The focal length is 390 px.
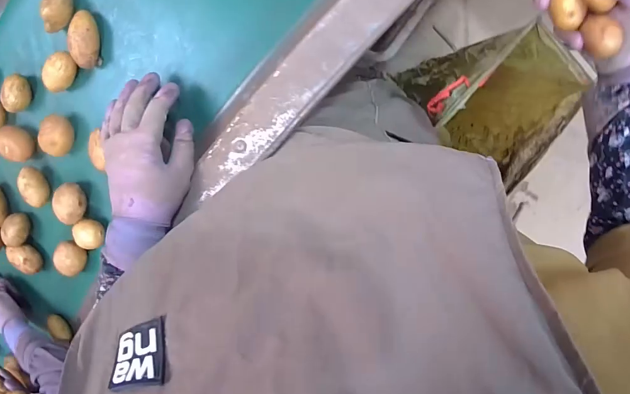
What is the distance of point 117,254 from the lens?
0.315 metres

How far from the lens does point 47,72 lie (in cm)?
34.8

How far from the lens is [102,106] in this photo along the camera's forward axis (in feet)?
1.293

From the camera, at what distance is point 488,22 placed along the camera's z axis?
3.757 ft

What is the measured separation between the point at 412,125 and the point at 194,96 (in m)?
0.273

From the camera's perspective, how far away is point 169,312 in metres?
0.196

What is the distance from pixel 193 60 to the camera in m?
0.377

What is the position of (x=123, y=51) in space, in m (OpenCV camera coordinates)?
(-0.218, -0.154, 0.377)

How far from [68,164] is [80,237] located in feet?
0.295

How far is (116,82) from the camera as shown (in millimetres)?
386

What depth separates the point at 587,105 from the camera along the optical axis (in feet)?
0.999

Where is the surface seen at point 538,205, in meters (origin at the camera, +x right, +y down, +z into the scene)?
(0.793, 0.056, 1.231)

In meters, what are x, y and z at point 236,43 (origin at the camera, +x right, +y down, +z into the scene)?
(-0.081, -0.153, 0.367)

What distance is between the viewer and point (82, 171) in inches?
16.37

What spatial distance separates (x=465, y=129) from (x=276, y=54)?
69.5 centimetres
